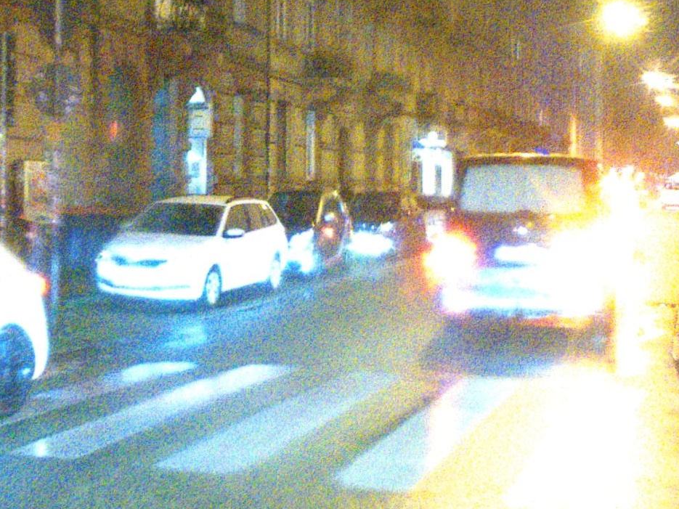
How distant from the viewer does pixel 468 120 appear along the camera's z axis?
53250 mm

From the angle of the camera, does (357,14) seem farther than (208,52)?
Yes

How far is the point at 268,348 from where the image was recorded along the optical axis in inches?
451

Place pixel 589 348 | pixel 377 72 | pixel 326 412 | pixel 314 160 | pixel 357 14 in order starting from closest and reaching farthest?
pixel 326 412, pixel 589 348, pixel 314 160, pixel 357 14, pixel 377 72

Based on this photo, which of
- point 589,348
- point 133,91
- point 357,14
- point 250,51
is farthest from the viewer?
point 357,14

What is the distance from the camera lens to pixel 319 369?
32.5 feet

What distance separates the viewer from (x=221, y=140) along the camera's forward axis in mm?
27812

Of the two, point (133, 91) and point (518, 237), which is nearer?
point (518, 237)

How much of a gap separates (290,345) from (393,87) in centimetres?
2927

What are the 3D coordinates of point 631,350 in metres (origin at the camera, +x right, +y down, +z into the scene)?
(2.91, 0.91, 11.77)

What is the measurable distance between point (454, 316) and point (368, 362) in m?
2.23

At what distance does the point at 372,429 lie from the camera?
24.8 feet

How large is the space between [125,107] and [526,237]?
14.0 metres

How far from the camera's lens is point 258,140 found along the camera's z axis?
99.7ft

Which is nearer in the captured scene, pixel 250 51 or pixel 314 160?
pixel 250 51

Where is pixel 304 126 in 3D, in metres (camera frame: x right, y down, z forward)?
(-1.01, -3.53, 33.87)

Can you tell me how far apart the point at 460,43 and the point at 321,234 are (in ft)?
110

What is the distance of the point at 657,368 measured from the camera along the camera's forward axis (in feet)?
33.8

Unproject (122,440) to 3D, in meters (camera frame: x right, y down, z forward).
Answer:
(-1.30, 1.06, 7.07)

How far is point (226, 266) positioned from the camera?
16.6 metres

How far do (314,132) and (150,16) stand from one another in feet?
39.2

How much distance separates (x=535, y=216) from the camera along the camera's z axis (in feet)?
40.1

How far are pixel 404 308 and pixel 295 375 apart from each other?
5.41 metres
